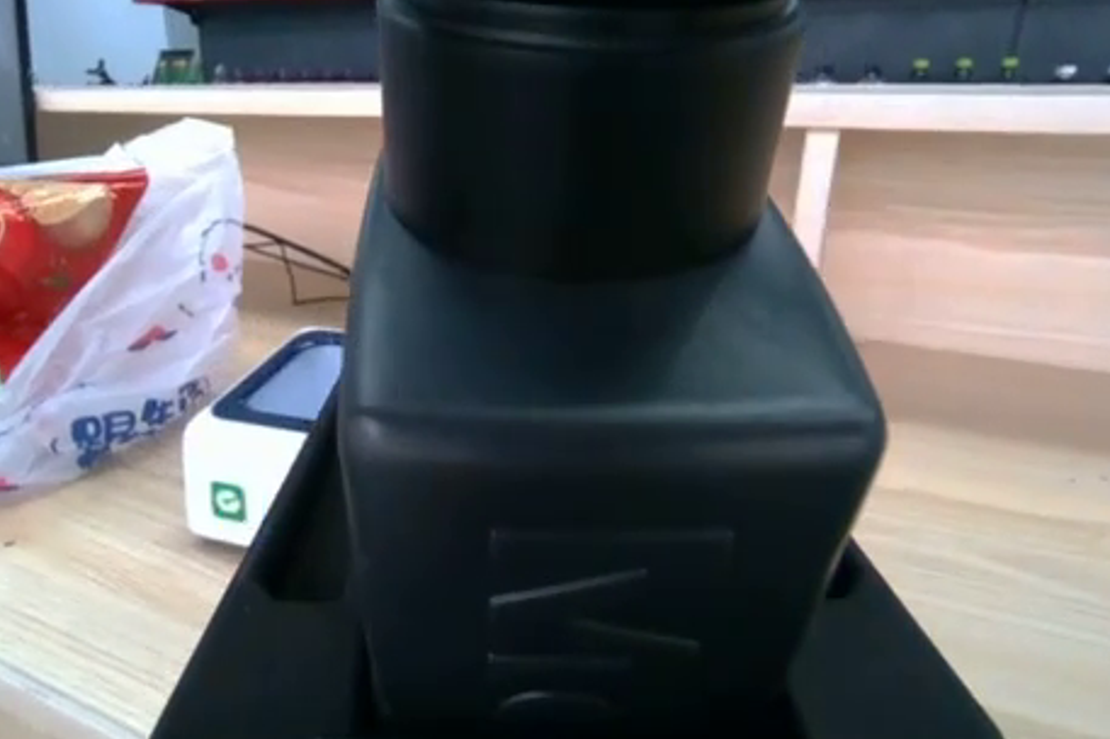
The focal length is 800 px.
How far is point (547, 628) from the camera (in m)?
0.07
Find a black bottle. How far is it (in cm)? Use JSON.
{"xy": [613, 438], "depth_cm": 5.5}
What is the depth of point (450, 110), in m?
0.06
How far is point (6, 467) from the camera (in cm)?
37.7
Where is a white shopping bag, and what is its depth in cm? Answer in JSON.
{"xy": [112, 378], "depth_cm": 42.3}
